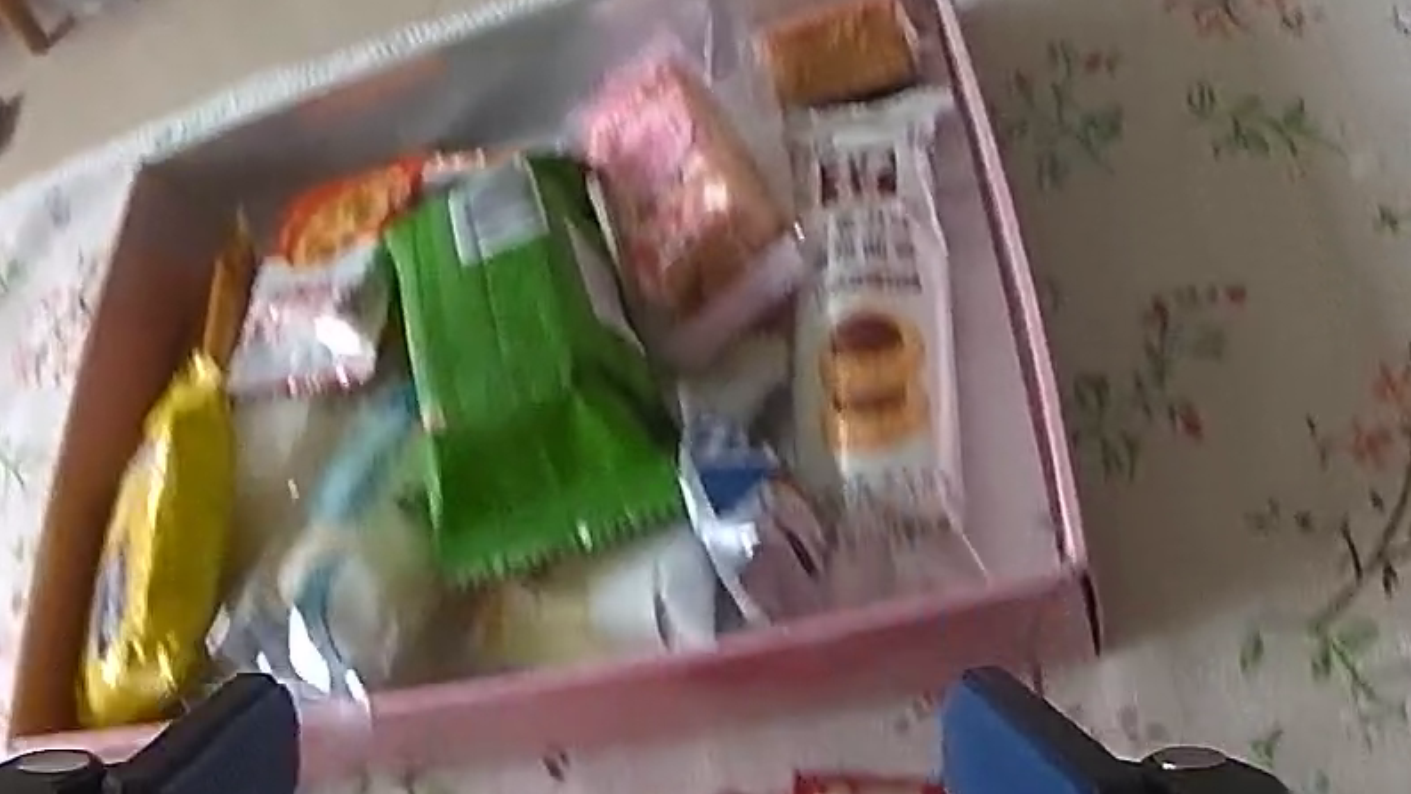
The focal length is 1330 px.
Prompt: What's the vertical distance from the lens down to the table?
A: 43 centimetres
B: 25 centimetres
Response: B

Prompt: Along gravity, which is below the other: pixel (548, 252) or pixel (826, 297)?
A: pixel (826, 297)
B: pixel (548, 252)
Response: A

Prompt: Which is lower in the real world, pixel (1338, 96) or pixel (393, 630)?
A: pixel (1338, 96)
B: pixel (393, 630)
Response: A

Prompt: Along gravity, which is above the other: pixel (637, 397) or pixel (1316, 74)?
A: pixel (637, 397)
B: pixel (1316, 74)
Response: A

